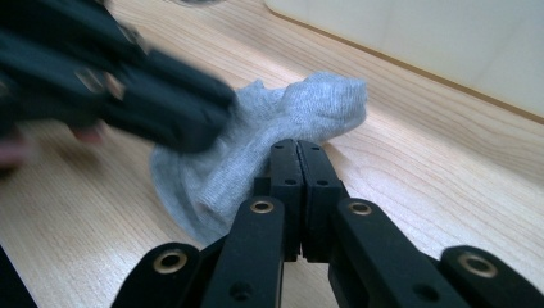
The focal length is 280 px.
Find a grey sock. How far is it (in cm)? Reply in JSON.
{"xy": [257, 146], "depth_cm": 8.7}
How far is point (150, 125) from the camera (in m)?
0.087
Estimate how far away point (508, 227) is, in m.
0.120
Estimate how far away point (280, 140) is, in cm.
9.2
